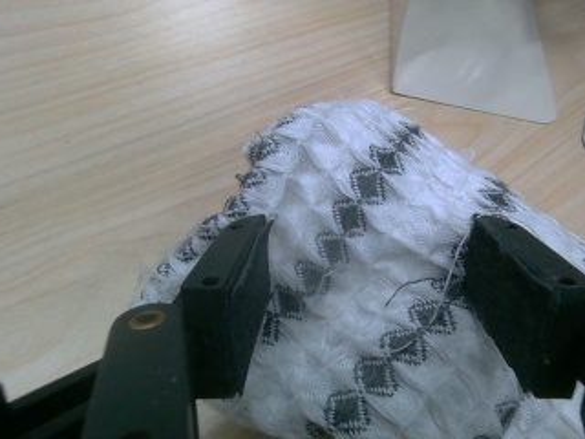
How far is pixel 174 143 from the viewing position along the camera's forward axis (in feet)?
0.503

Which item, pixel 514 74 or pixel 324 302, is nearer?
pixel 324 302

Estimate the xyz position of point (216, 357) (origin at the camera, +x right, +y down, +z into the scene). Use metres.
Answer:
(-0.013, 0.024, 0.069)

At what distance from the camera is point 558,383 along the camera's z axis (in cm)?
6.5

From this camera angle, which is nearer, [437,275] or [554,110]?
[437,275]

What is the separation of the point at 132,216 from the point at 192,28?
3.69 inches

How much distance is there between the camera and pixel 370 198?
93 millimetres

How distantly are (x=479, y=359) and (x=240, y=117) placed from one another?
0.402 feet

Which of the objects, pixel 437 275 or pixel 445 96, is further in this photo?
pixel 445 96

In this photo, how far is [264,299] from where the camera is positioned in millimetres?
89

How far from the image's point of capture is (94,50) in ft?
0.555

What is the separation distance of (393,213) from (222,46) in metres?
0.126

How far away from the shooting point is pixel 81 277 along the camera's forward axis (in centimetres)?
12.9

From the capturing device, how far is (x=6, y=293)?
0.409 ft

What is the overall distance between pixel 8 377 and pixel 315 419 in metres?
0.088

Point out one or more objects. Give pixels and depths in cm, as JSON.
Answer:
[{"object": "cloth", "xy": [381, 275], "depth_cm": 8.9}]

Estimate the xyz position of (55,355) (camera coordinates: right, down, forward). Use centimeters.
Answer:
(-6.7, 3.9, 11.9)

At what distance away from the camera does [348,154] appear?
99mm
